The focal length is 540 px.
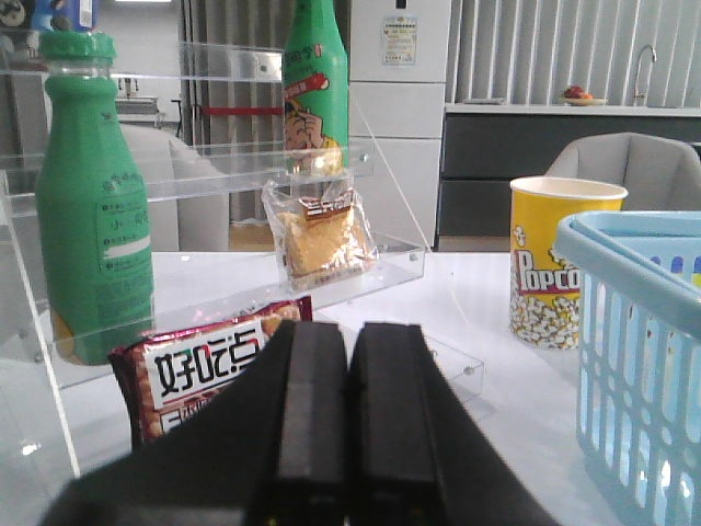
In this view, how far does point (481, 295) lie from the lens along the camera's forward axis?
0.76 metres

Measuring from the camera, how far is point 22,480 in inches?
15.40

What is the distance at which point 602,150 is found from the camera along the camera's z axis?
166.1 centimetres

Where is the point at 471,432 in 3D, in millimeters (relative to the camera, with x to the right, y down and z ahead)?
(18, 29, 82)

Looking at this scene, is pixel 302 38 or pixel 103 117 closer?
pixel 103 117

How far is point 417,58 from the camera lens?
3245 millimetres

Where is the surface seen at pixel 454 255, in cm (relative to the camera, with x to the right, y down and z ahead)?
(17.9, 3.0, 93.9)

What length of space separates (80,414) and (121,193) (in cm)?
24.3

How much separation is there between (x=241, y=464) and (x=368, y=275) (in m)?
0.43

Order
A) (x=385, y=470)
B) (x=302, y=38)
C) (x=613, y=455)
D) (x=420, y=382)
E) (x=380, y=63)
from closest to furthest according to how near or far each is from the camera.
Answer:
(x=385, y=470)
(x=420, y=382)
(x=613, y=455)
(x=302, y=38)
(x=380, y=63)

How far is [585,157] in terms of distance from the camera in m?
1.67

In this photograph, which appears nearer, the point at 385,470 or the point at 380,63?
the point at 385,470

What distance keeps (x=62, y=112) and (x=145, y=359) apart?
0.15 meters

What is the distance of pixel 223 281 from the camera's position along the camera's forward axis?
0.79 metres

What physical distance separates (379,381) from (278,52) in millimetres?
510

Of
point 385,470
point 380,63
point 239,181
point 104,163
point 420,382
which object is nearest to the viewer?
point 385,470

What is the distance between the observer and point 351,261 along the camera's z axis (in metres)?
0.48

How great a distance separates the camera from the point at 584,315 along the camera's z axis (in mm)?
398

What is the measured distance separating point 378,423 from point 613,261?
0.915 feet

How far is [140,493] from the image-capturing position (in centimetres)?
6.2

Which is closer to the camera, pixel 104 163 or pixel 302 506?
pixel 302 506

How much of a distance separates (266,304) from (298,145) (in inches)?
7.46

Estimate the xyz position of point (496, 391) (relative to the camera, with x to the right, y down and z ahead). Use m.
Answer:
(0.140, 0.147, 0.519)
